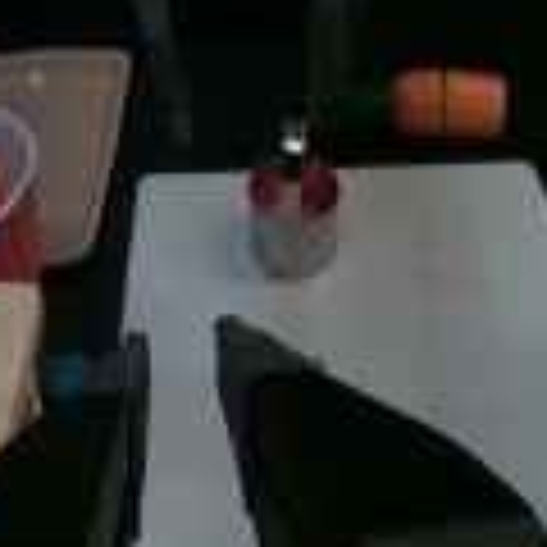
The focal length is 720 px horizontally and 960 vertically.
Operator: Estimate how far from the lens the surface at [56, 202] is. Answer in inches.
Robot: 19 inches
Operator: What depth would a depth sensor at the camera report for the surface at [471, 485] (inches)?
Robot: 3 inches
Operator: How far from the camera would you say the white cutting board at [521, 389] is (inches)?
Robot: 15 inches
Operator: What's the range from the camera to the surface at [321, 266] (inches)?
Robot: 17 inches
